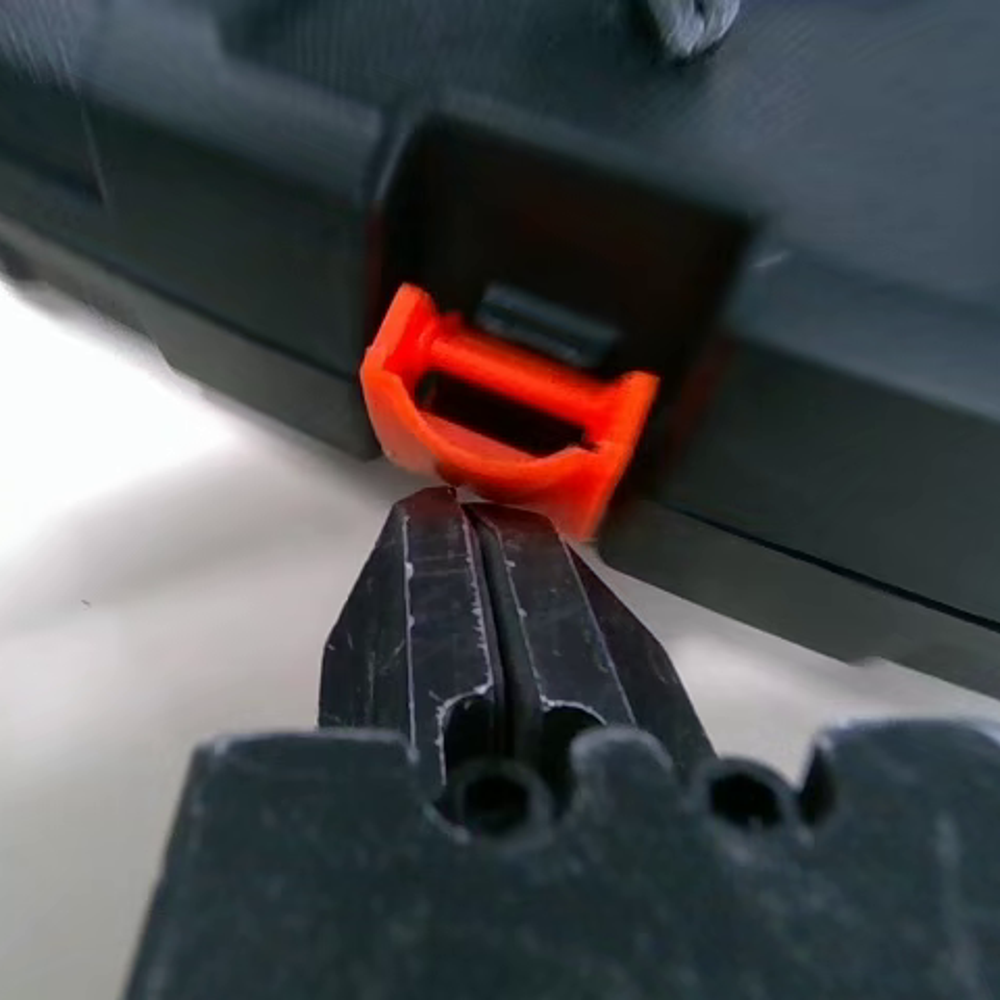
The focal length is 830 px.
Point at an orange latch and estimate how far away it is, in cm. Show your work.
Position in the image: (421, 353)
Edge pixels: (368, 356), (627, 461)
Size in pixels = sqrt((627 - 368)^2 + (461 - 356)^2) = 279 px
Physical size ≈ 2.8 cm
Depth = focal length * physical size / size in pixels = 830 * 2.8 / 279 = 8.3 cm
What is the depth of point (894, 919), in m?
0.042
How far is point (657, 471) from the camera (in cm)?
8.8
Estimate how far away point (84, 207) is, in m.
0.099
